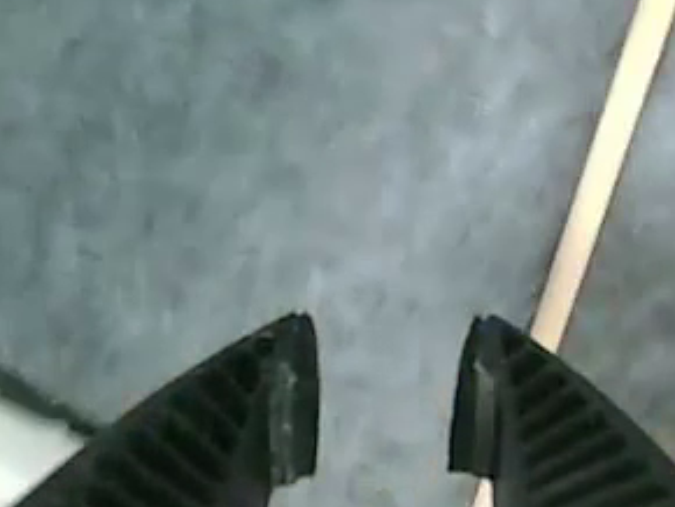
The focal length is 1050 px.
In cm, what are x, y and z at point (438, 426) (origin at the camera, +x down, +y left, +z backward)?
(3.4, -2.0, -21.0)

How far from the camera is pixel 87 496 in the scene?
9.7 cm

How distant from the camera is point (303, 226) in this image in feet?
0.610

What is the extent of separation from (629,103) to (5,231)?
11.2 cm

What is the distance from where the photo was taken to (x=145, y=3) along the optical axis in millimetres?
165

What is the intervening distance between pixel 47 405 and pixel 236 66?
88 mm

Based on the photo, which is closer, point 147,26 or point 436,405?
point 147,26

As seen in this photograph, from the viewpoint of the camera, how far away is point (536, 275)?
18.6cm

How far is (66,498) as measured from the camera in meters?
0.097

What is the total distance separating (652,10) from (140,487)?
0.103 meters

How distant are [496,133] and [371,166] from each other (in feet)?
0.073

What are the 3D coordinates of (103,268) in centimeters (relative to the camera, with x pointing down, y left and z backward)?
(0.3, 4.3, -19.7)

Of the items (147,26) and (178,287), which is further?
(178,287)

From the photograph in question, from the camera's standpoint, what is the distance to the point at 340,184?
7.08 inches

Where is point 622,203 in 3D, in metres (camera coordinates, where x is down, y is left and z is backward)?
(-0.008, -0.048, -0.175)

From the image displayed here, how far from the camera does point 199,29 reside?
166 mm

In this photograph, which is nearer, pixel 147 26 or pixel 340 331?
pixel 147 26

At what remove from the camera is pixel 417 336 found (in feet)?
0.646

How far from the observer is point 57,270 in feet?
0.651

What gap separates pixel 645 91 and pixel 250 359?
0.268 feet

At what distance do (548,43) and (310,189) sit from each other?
1.89 inches
